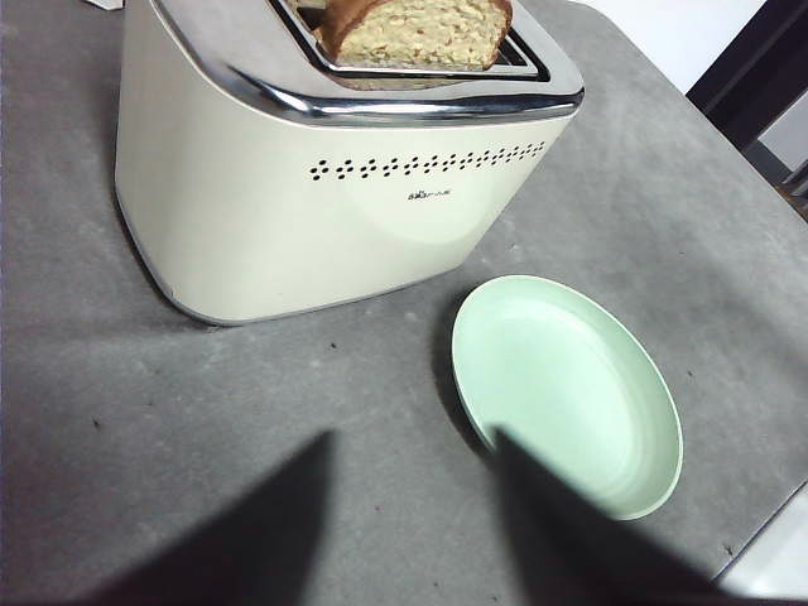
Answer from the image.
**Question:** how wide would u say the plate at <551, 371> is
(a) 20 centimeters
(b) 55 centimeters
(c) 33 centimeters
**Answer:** (a) 20 centimeters

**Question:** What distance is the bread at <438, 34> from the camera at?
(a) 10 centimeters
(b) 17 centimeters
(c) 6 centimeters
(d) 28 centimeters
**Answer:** (d) 28 centimeters

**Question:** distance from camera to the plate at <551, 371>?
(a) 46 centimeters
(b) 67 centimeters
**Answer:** (a) 46 centimeters

